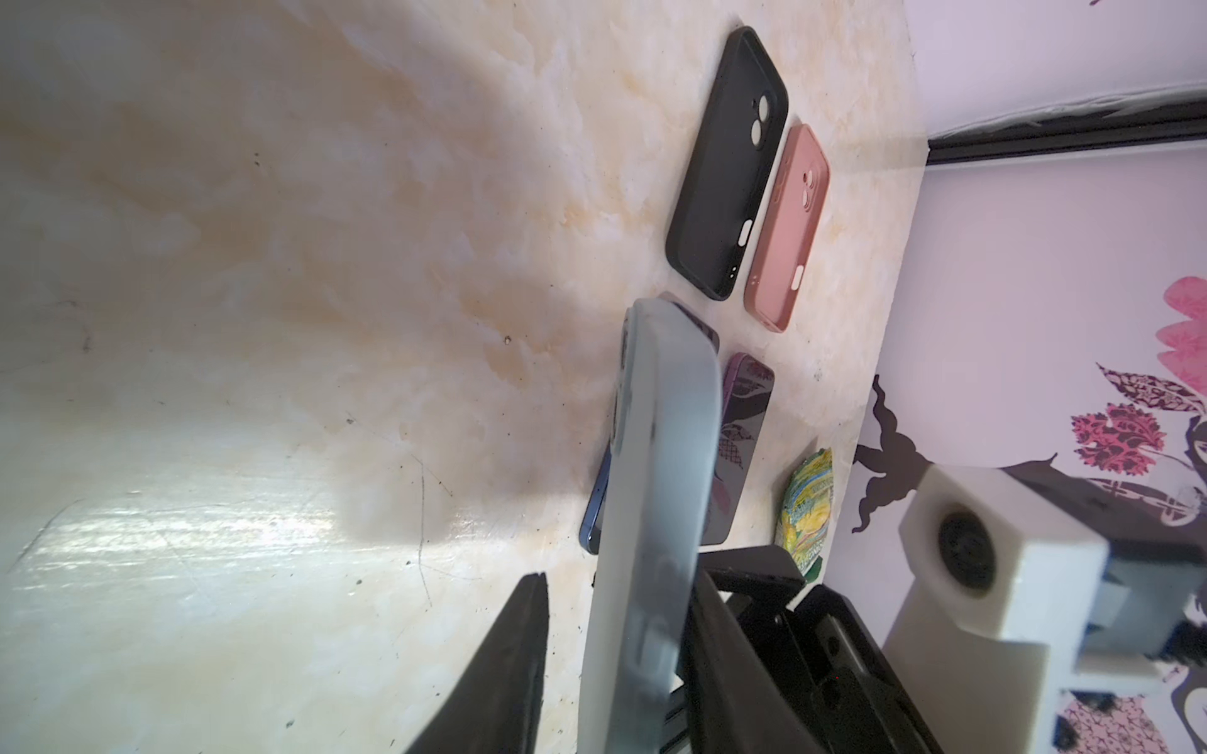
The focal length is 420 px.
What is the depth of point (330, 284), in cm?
13.5
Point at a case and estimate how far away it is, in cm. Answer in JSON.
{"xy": [661, 455], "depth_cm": 6.4}
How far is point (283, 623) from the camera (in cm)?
14.2
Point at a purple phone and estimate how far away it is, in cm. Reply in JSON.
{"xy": [743, 442], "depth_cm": 35.3}
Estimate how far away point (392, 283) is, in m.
0.15
